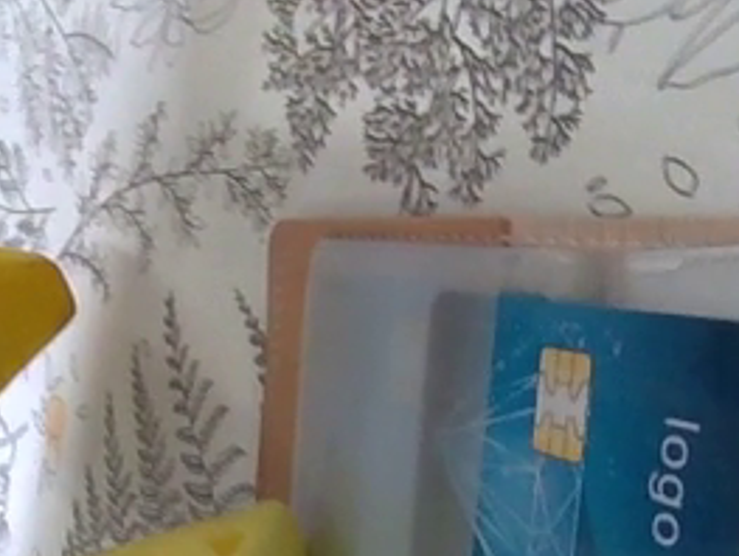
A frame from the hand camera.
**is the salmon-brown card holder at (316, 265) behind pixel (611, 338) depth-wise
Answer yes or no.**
Yes.

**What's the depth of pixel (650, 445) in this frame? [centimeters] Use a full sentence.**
Pixel (650, 445) has a depth from the camera of 10.7 centimetres.

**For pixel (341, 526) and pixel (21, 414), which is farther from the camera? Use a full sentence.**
Between pixel (341, 526) and pixel (21, 414), the one lying at greater depth is pixel (21, 414).

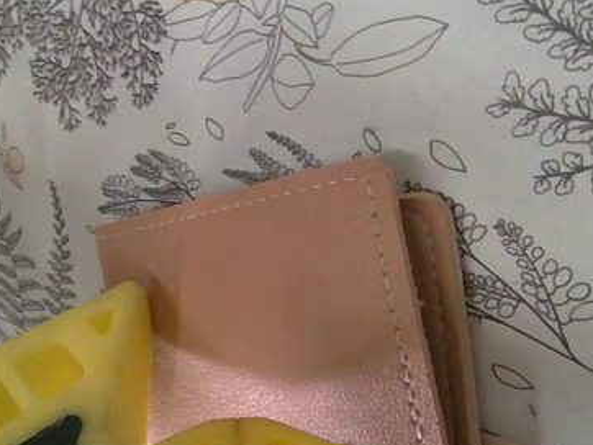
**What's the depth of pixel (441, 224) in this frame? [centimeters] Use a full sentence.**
Pixel (441, 224) has a depth from the camera of 10.5 centimetres.

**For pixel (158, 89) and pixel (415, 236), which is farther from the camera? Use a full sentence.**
Between pixel (158, 89) and pixel (415, 236), the one lying at greater depth is pixel (158, 89).

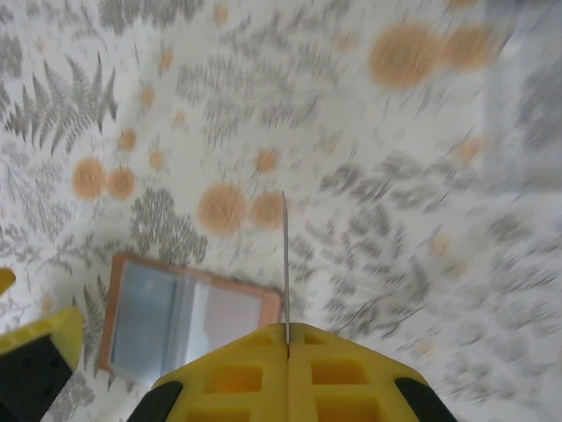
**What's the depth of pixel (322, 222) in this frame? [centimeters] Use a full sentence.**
Pixel (322, 222) has a depth from the camera of 24.7 centimetres.

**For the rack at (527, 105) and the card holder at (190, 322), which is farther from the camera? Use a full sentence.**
Between the rack at (527, 105) and the card holder at (190, 322), the one lying at greater depth is the card holder.

